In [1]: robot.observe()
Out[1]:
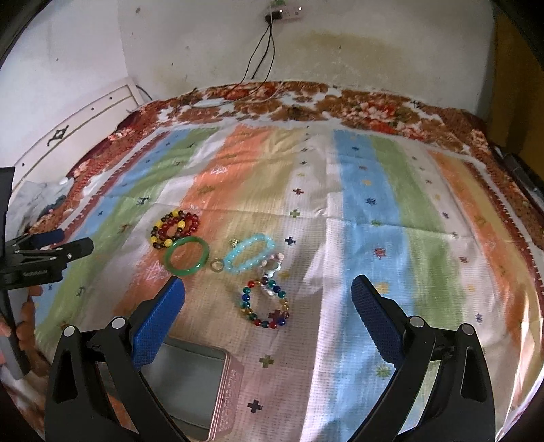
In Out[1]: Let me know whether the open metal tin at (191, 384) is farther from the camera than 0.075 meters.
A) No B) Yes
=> B
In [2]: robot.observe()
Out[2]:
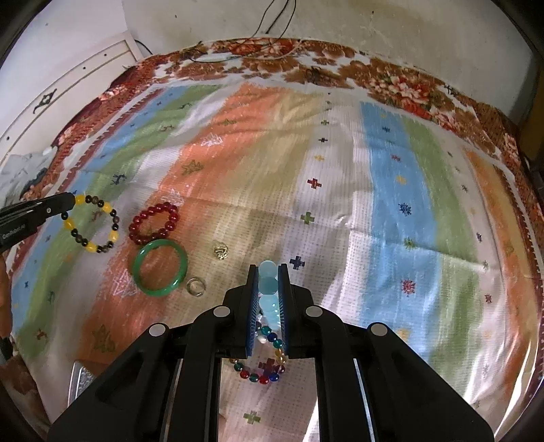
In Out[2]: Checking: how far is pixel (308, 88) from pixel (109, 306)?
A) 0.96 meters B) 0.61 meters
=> B
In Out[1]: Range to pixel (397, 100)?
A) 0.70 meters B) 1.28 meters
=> A
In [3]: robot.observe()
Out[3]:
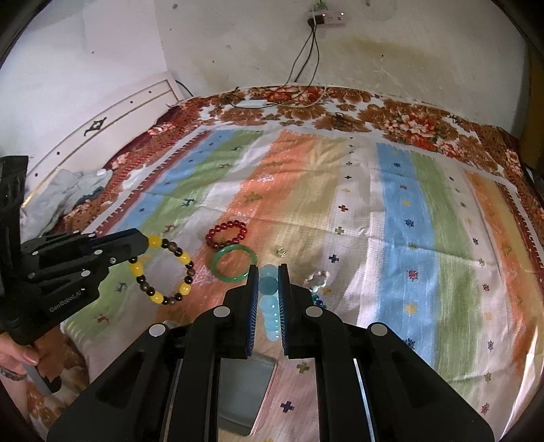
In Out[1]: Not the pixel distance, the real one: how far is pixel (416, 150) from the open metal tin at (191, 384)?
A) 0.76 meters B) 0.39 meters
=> A
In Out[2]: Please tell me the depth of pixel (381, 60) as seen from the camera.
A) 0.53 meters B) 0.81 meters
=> A
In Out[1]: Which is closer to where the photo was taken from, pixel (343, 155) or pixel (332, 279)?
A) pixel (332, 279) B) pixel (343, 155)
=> A
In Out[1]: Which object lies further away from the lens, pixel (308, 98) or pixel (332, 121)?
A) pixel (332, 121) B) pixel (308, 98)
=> B
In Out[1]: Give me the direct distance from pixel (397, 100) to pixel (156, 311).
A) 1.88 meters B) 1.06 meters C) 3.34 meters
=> B
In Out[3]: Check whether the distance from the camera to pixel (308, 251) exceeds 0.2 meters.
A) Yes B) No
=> A
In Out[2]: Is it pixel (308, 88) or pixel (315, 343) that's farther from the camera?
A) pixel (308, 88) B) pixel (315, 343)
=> A
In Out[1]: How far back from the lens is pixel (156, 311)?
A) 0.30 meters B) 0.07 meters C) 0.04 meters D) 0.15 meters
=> B
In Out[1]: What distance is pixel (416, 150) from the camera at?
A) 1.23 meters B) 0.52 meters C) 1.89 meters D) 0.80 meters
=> B
